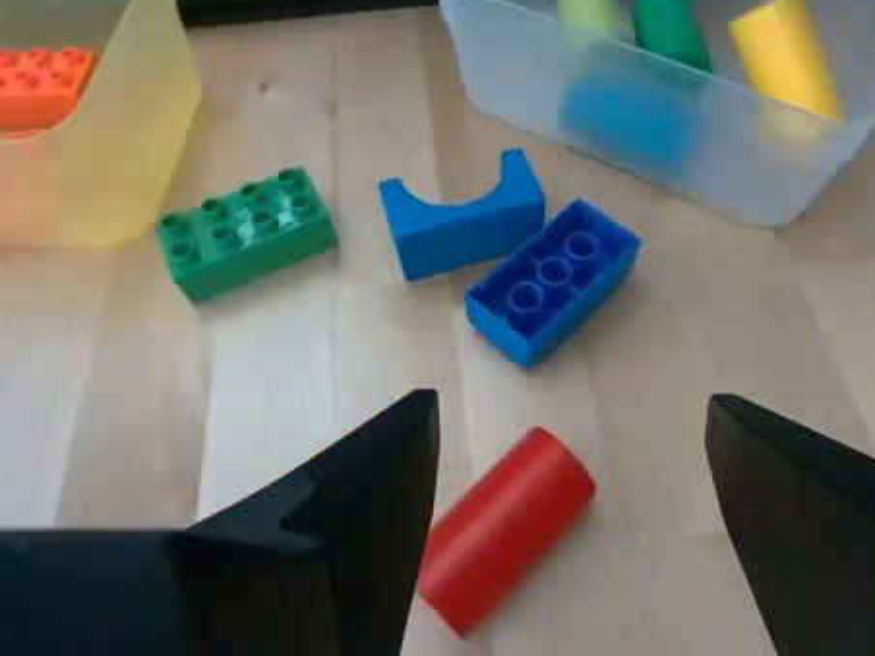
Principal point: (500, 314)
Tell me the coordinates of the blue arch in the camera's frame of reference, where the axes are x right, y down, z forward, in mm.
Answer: (-17, -35, 235)
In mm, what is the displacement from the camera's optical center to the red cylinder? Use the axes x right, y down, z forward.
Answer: (1, 60, 178)
